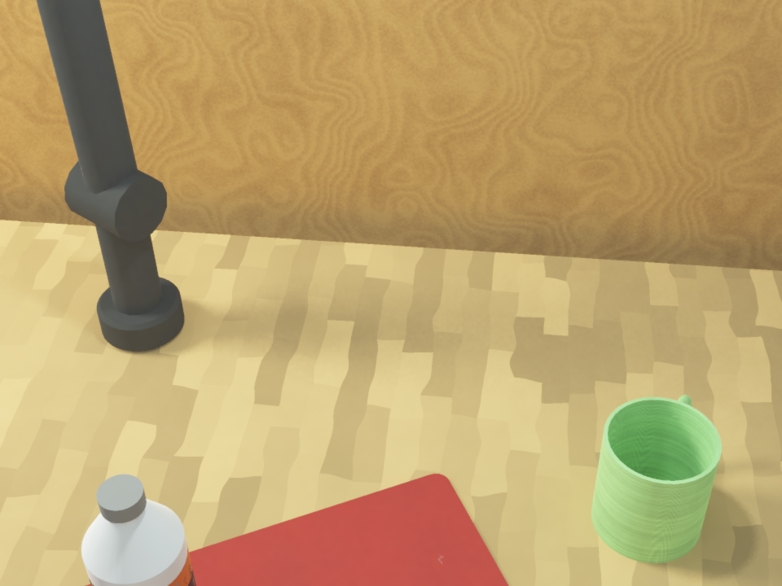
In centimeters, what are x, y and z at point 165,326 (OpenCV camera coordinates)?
(-21.2, 3.2, 107.2)

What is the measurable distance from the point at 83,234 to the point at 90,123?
12.35 inches

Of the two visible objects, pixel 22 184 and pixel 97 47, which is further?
pixel 22 184

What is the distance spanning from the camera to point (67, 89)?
91.0 centimetres

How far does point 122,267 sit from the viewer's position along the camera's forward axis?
40.58 inches

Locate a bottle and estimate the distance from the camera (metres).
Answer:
(135, 540), 0.739 metres

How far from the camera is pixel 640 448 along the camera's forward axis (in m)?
0.929

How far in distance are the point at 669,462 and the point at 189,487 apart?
0.398m

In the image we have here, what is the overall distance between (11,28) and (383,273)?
443 millimetres

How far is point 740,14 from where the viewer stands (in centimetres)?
102.7

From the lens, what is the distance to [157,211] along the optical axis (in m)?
1.009

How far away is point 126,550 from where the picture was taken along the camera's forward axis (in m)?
0.738

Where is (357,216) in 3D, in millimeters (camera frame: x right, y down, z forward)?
(-37, -83, 1232)

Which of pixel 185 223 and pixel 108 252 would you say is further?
pixel 185 223

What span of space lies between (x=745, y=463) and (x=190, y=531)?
0.467m

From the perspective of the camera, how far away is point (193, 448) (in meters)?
0.988

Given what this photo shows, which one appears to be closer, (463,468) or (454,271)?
(463,468)

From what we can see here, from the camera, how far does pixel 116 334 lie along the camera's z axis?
3.502 feet
